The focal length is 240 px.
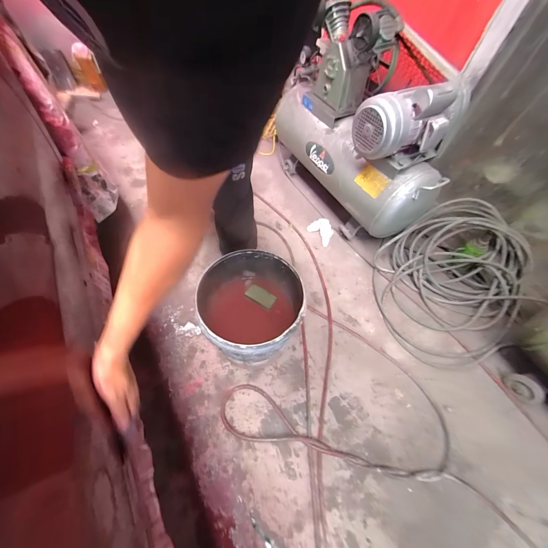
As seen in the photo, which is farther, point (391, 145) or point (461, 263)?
point (461, 263)

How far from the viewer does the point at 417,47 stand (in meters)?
0.917

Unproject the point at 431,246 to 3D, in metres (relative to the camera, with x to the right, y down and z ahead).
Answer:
(0.682, -0.118, 1.039)

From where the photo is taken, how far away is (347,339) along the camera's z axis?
0.972m

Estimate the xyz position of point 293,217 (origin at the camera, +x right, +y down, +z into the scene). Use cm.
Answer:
(10.6, -31.0, 131.8)

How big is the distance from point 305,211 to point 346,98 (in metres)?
0.529

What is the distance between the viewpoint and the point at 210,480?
709mm

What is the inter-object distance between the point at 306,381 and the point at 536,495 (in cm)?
72.1

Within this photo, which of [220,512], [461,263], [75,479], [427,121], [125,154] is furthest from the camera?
[125,154]

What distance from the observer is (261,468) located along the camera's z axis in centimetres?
74.2

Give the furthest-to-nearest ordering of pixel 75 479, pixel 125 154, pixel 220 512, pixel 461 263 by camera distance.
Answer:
pixel 125 154
pixel 461 263
pixel 220 512
pixel 75 479

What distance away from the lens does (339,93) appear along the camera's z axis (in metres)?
1.025

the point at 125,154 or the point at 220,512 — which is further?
the point at 125,154

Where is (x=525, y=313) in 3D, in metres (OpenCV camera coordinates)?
(0.931, 0.146, 0.887)

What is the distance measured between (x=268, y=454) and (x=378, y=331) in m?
0.607

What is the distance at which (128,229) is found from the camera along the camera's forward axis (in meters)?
1.278

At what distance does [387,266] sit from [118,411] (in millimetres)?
1127

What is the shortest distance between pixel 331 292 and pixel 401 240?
1.422 feet

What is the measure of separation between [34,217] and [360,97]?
1306 mm

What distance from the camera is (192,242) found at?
32.7cm

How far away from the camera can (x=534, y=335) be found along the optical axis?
854 mm

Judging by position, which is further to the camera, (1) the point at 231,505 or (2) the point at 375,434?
(2) the point at 375,434

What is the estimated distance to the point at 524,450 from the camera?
75.0 cm
